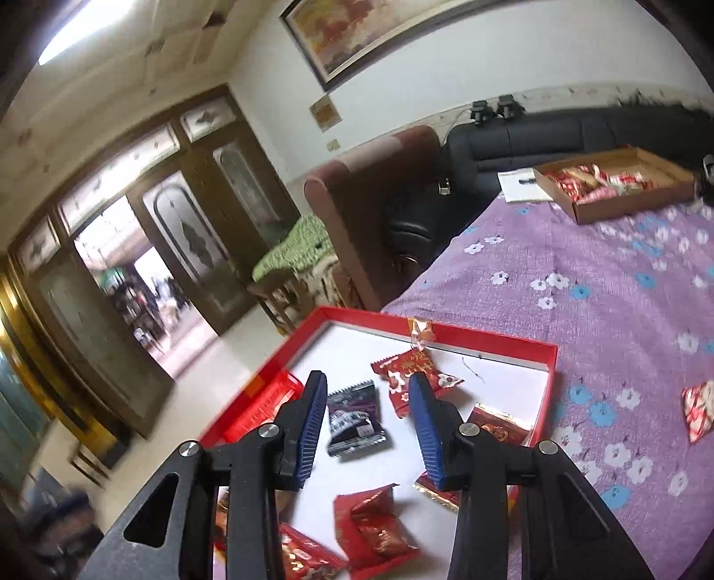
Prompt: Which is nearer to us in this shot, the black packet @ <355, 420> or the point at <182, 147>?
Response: the black packet @ <355, 420>

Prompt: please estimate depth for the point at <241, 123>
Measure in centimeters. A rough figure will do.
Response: 247 centimetres

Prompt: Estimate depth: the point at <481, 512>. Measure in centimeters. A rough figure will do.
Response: 5 centimetres

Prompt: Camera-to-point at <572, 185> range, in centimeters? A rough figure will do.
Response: 32 centimetres

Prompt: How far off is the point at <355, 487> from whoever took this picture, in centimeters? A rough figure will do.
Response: 16 centimetres

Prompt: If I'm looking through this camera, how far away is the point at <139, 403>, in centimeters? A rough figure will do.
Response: 189 centimetres

